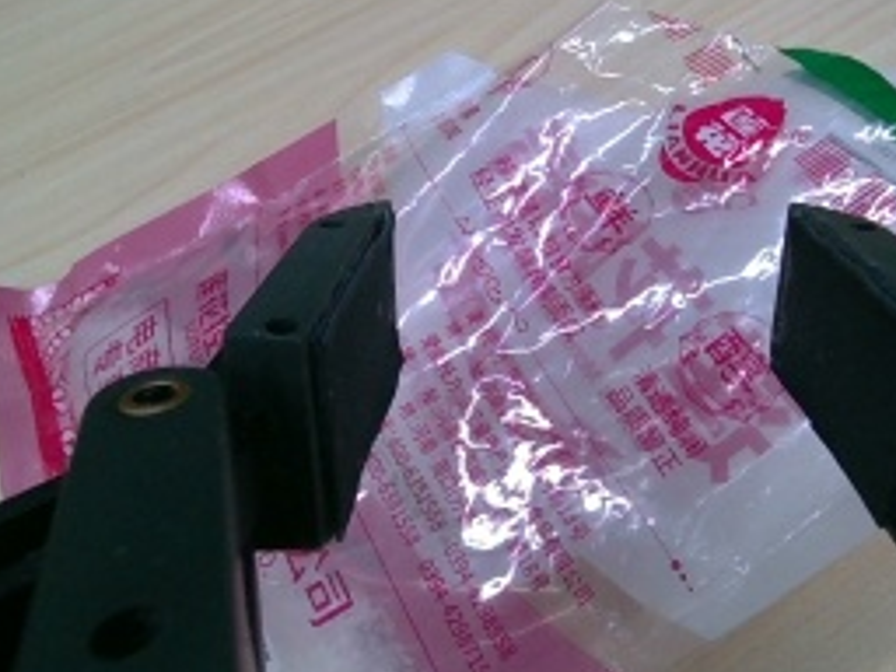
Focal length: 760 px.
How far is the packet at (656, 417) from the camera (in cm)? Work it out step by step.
Physical size ≈ 11.3 cm
Endpoints: (493, 86), (752, 610)
Size in pixels = √((752 - 493)² + (610 - 86)²) = 585 px
Distance from the camera = focal length · physical size / size in pixels = 760 · 11.3 / 585 = 14.7 cm
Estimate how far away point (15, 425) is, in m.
0.17
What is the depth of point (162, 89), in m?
0.25
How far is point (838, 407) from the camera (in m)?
0.09
